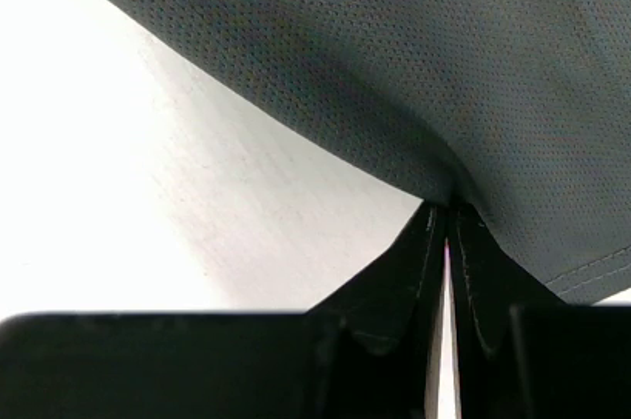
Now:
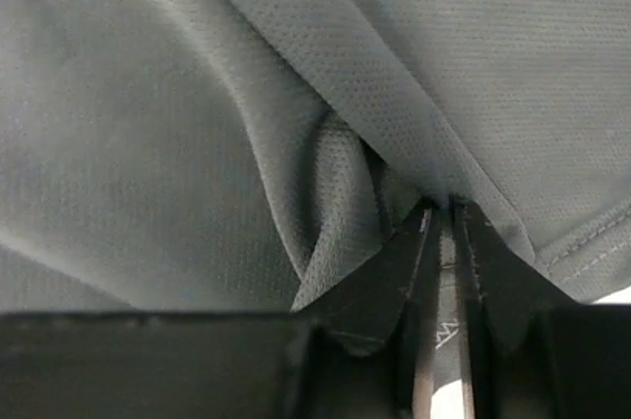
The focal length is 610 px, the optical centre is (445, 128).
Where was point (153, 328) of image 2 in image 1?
on the gripper
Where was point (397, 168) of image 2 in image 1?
moved
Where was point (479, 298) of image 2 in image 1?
on the gripper
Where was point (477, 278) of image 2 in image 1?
on the gripper
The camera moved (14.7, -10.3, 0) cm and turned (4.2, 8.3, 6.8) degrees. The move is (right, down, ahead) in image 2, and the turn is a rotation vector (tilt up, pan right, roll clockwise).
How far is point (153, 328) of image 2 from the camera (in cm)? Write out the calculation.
In image 1: it moves with the camera, so can't triangulate
Estimated depth ≈ 3.3 cm
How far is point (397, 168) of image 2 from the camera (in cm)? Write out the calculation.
In image 1: it moved, so can't triangulate
Estimated depth ≈ 13.8 cm
